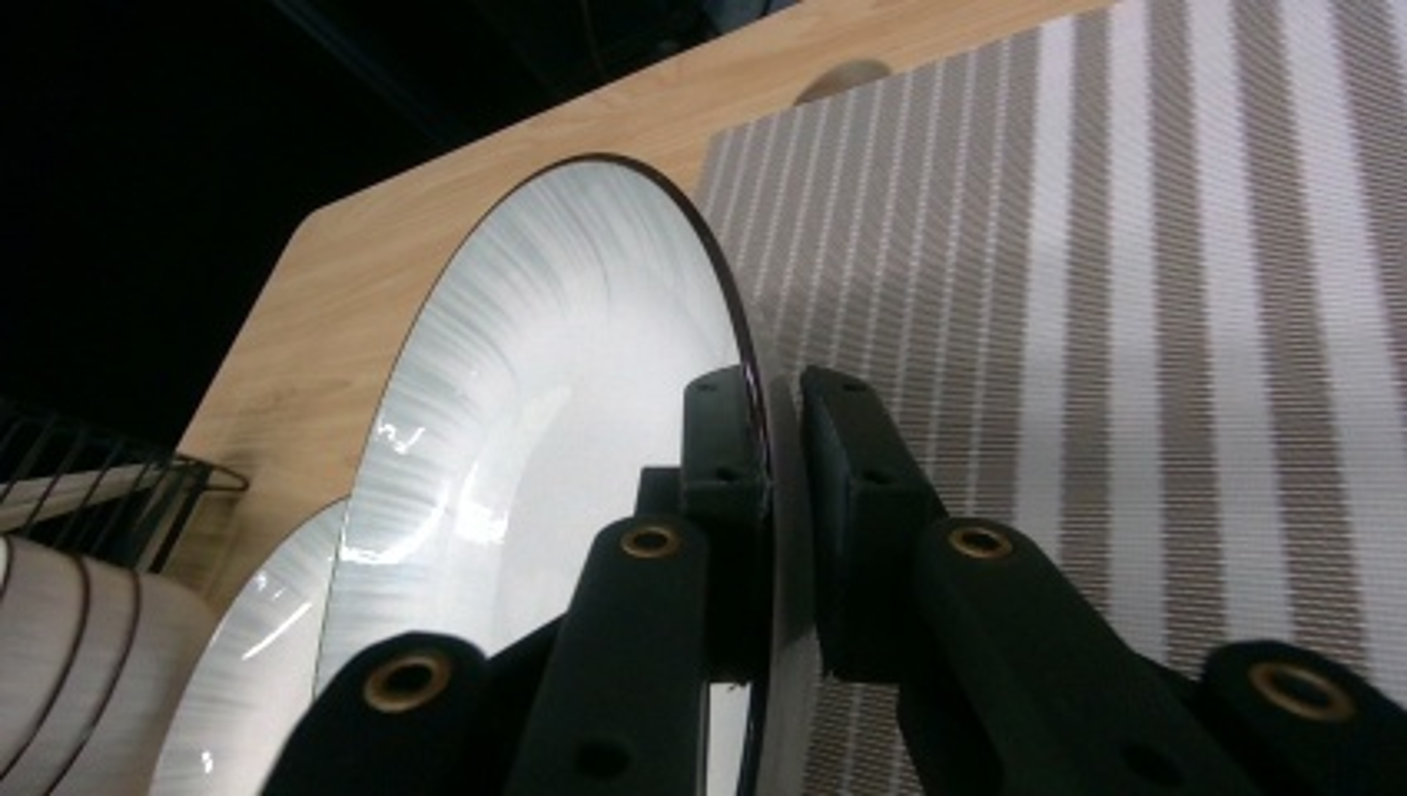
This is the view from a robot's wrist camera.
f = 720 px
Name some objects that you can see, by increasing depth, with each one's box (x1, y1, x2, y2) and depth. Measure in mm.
- striped placemat: [697, 0, 1407, 793], 205 mm
- white bowl: [0, 561, 136, 796], 292 mm
- white bowl: [153, 501, 345, 796], 316 mm
- white bowl: [53, 574, 216, 796], 332 mm
- black wire dish rack: [0, 398, 249, 574], 425 mm

